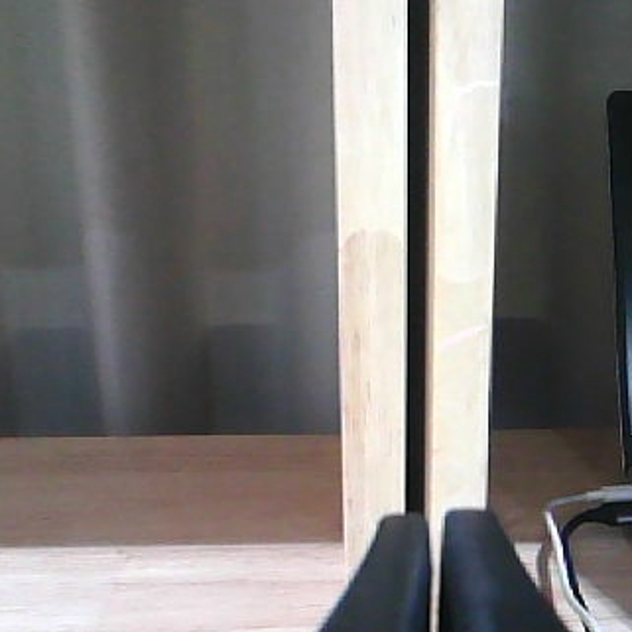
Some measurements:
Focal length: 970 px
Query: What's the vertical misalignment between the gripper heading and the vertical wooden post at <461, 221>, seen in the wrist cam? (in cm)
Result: up by 0.6 centimeters
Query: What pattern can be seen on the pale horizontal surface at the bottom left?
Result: Wood grain
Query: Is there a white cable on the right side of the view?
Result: Yes, at the lower right
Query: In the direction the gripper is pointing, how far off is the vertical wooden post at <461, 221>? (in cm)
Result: 15.0 centimeters
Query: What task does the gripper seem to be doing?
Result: Opening or closing a cabinet door
